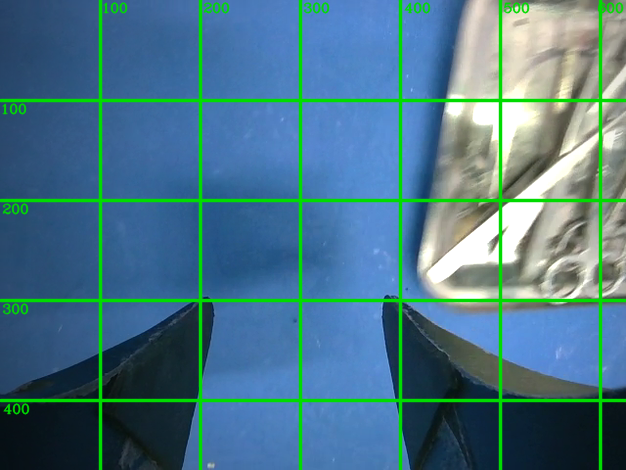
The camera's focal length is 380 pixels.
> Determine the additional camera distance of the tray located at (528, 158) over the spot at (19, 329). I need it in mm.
The range offset of the tray located at (528, 158) beyond the spot at (19, 329) is 28 millimetres.
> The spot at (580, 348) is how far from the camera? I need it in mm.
The depth of the spot at (580, 348) is 237 millimetres.
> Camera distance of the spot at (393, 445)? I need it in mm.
From where the picture was taken, the spot at (393, 445) is about 223 millimetres away.
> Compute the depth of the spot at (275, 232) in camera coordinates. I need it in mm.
The spot at (275, 232) has a depth from the camera of 169 millimetres.
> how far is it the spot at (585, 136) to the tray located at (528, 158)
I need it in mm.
Going straight from the spot at (585, 136) to the tray located at (528, 158) covers 33 millimetres.
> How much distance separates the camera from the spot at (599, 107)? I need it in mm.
Measured from the camera, the spot at (599, 107) is 185 millimetres away.
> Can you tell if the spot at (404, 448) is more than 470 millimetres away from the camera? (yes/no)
No
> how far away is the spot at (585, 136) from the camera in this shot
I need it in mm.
The z-distance from the camera to the spot at (585, 136) is 188 millimetres.
